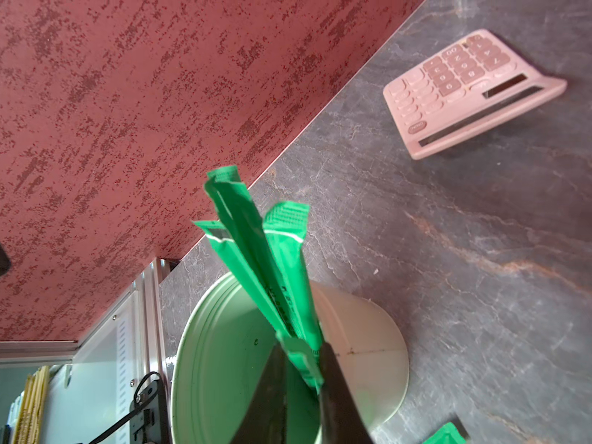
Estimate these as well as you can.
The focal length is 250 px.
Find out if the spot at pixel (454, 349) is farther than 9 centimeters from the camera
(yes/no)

yes

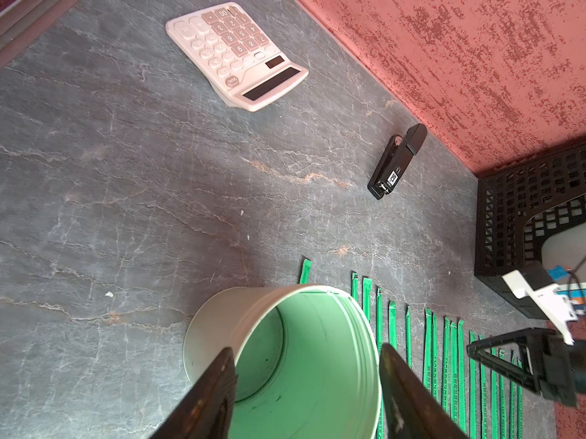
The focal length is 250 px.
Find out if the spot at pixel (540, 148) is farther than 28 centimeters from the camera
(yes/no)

yes

